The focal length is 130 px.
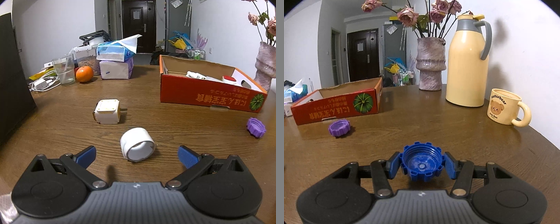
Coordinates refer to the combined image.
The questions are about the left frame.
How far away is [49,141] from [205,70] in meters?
0.544

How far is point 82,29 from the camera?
2.054 m

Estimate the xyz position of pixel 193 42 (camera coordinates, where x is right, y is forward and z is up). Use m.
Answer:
(1.133, 2.127, 1.474)

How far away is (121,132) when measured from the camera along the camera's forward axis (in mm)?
230

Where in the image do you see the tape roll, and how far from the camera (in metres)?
[137,146], 0.166 metres

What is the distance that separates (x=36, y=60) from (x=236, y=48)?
4095 millimetres

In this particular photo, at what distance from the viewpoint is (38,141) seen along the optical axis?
0.206 metres

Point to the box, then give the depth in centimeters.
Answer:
(207, 93), 26.4 centimeters

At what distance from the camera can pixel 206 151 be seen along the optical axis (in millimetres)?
185

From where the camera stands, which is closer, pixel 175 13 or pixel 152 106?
pixel 152 106

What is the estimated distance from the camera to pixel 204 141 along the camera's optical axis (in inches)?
8.04

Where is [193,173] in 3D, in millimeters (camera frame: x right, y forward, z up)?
(35, 69, -36)

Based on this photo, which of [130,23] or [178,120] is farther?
[130,23]

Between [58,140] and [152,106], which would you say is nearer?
[58,140]

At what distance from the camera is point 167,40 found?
2.459 meters

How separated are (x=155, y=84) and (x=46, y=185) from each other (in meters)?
0.380

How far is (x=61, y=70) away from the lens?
15.20 inches

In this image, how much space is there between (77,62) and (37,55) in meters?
3.361

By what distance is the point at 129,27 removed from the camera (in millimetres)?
3748
